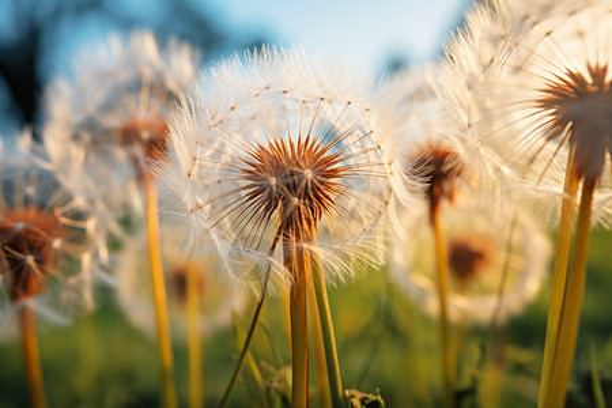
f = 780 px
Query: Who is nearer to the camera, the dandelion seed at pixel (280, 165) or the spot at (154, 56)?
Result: the dandelion seed at pixel (280, 165)
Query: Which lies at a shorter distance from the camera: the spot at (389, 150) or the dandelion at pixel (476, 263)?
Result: the spot at (389, 150)
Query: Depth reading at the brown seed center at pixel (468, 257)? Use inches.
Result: around 8.8 inches
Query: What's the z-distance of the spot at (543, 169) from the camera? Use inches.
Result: around 5.8 inches
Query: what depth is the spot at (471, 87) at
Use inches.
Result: around 5.6 inches
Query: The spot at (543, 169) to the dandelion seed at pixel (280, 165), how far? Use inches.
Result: around 2.0 inches
